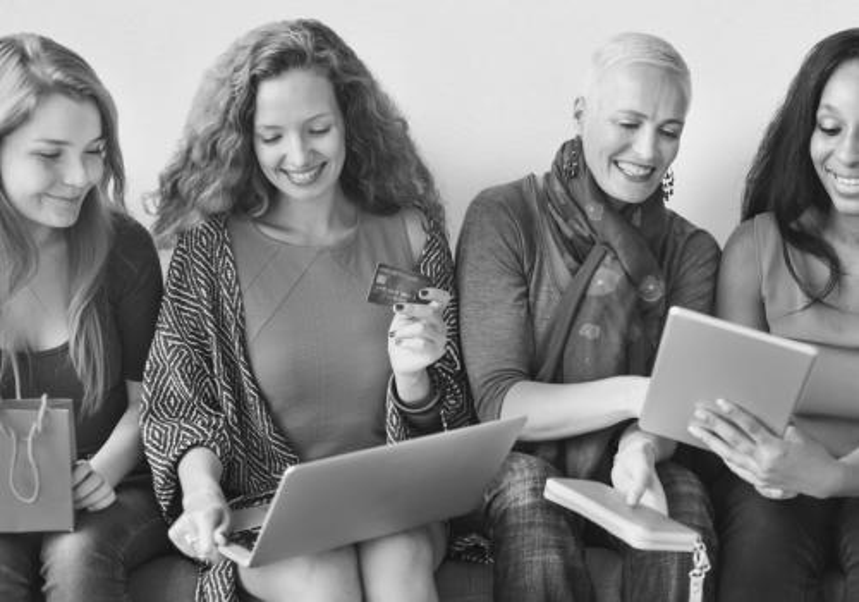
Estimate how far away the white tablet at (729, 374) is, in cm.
182.3
